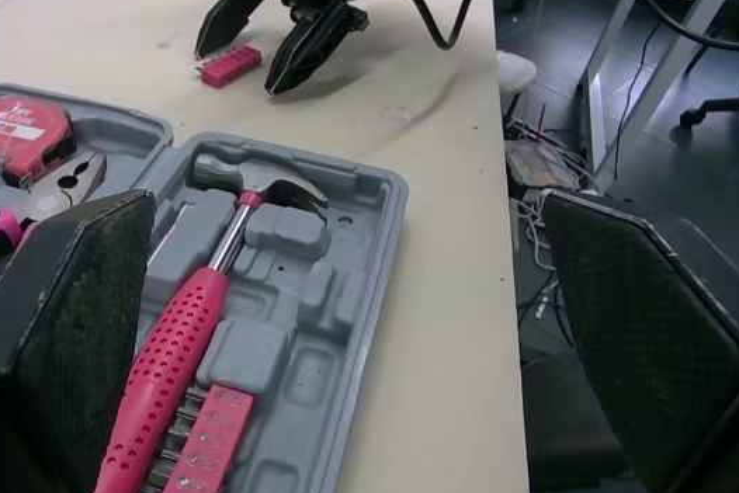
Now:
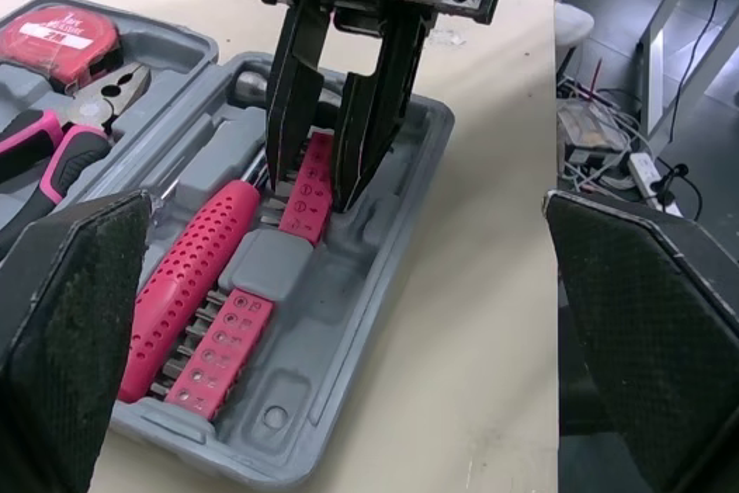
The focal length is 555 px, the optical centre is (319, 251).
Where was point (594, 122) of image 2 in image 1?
[544, 162]
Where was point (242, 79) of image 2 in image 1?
[199, 161]
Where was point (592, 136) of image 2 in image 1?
[542, 176]
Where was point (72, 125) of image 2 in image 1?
[30, 222]
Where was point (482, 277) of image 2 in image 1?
[456, 345]
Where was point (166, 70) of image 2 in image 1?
[122, 156]
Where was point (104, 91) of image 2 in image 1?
[61, 183]
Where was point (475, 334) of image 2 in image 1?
[455, 406]
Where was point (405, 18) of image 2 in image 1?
moved
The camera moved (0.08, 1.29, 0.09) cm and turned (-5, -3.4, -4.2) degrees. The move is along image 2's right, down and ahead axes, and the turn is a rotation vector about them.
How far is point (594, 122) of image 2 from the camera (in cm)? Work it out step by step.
Match in image 1: (544, 162)
Lens distortion: small
Without the rotation = (544, 162) rotated by (5, 3.4, 4.2) degrees = (596, 127)
Parallax in y = 127 - 122 = 5 px, too small to triangulate
Estimated depth ≈ 112.5 cm
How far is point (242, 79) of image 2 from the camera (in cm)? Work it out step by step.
Match in image 1: (199, 161)
Lens distortion: small
Without the rotation = (199, 161) rotated by (5, 3.4, 4.2) degrees = (240, 104)
Parallax in y = 104 - 79 = 25 px
Pixels from centre = 104 - 251 = -147 px
Depth = (focal length × move down - pixels from centre × move ahead) / parallax = (555 × 1.29 - (-147) × 0.09) / 25 = (715.95 - (-13.23)) / 25 = 729.18 / 25 = 29.2 cm
